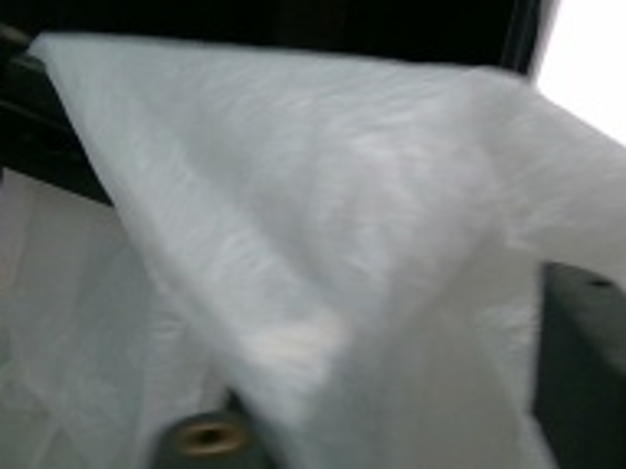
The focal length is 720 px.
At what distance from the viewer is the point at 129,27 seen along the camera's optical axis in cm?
132.0

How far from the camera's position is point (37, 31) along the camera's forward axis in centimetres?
121.3

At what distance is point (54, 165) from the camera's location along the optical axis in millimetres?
169

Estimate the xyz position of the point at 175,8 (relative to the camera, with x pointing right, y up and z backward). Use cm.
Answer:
(-24.7, 41.1, -136.2)

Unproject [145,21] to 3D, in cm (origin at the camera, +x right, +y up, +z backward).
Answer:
(-29.4, 37.9, -133.6)

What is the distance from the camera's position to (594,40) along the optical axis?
173.3cm

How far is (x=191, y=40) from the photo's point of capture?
1.42 meters

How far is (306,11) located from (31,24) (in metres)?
0.58

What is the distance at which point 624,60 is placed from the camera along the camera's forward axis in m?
1.69

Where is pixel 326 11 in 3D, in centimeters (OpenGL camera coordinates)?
(3.4, 48.4, -159.6)

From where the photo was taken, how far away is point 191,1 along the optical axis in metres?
1.38

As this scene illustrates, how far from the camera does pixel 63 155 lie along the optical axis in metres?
0.17

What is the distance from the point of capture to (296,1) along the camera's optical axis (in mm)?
1534
